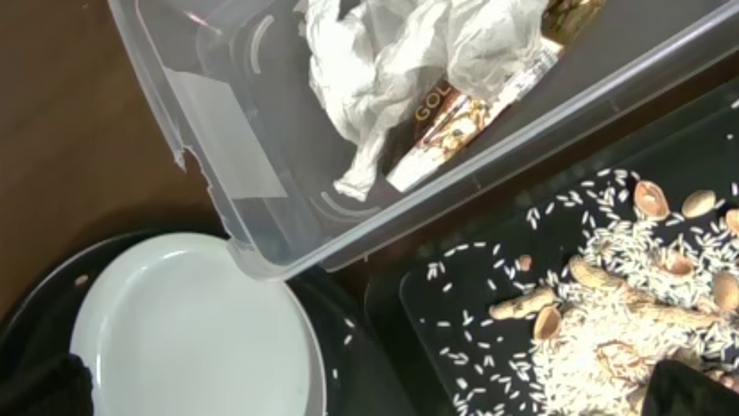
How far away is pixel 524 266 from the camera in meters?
0.328

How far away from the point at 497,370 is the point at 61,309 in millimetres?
310

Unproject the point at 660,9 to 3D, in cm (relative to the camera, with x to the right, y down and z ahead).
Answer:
(15.7, -10.7, 30.8)

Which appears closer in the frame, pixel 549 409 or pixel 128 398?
pixel 549 409

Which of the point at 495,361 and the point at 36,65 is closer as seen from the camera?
the point at 495,361

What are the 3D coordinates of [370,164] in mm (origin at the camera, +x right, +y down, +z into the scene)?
(1, -26, 335)

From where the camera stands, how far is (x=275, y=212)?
311 mm

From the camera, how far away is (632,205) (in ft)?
1.022

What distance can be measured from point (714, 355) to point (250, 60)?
317 mm

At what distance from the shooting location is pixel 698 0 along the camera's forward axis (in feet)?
0.993

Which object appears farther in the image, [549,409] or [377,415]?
[377,415]

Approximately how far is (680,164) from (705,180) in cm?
1.4

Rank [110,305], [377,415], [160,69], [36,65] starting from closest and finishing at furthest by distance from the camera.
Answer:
[160,69] < [377,415] < [110,305] < [36,65]

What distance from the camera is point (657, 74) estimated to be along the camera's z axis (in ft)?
1.018

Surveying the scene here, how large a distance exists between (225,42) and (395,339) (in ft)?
0.726

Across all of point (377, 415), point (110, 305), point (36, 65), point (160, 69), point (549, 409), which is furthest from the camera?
point (36, 65)

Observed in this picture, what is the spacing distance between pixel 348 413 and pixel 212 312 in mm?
109

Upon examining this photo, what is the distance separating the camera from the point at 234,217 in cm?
27.1

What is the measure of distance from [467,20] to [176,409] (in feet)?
1.011

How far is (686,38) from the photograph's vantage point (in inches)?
10.14

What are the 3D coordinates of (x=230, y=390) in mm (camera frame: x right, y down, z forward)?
(-90, 117, 382)

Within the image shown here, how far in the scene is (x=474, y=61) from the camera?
302mm

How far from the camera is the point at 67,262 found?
41.9 cm
